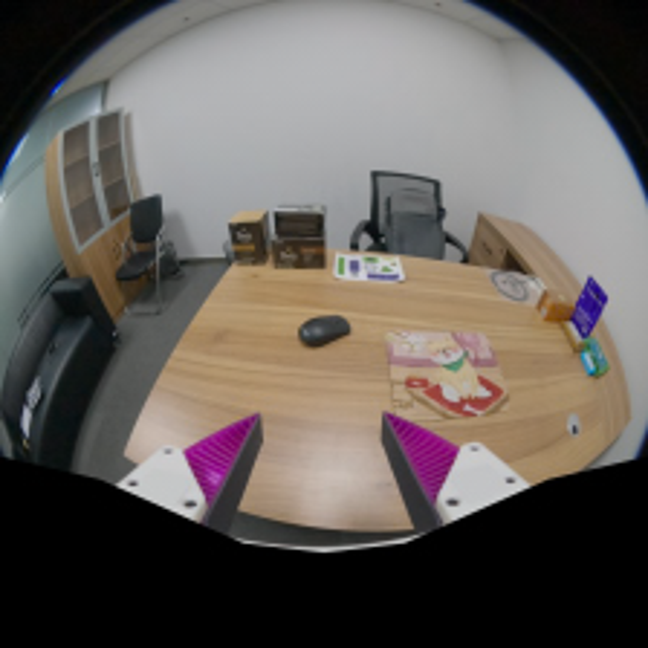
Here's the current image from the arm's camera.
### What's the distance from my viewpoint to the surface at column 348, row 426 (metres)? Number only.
0.384

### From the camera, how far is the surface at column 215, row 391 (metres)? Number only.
0.428

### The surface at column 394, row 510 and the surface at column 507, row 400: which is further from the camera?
surface at column 507, row 400

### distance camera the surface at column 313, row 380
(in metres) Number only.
0.450

